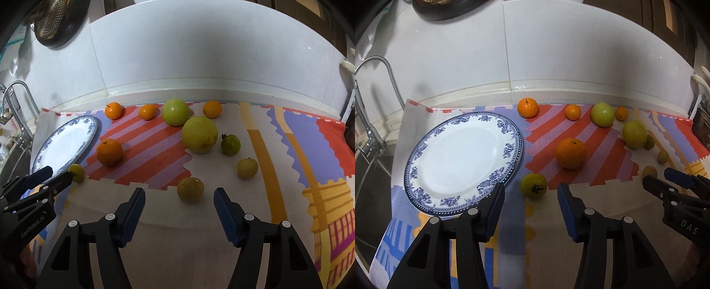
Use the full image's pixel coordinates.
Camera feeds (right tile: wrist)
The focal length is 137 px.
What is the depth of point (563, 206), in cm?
9.3
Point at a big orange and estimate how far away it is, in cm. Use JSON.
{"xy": [571, 153], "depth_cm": 16.1}
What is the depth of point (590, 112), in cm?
24.8
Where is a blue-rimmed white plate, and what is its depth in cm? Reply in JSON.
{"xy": [510, 124], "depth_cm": 23.3}
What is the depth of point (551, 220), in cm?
13.3
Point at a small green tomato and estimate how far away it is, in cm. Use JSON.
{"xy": [533, 185], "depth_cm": 13.8}
